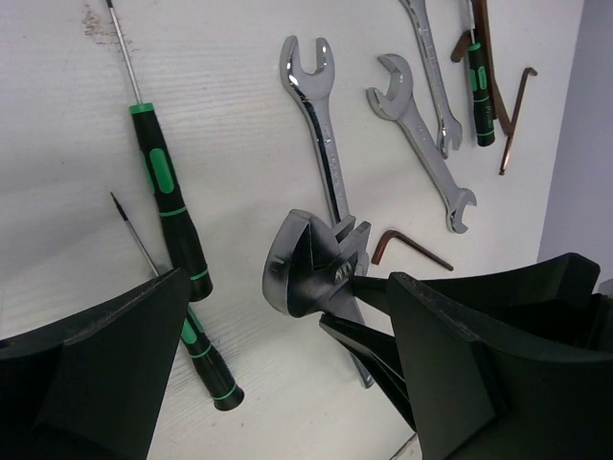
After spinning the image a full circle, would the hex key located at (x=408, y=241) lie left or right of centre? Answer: Right.
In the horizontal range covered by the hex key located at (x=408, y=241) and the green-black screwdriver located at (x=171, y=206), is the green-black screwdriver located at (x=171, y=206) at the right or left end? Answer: Left.
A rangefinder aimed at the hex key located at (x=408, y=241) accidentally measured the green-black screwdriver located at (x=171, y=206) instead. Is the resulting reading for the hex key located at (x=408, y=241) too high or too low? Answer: Too low.
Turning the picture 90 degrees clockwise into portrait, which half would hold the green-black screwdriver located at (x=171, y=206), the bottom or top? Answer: Top.
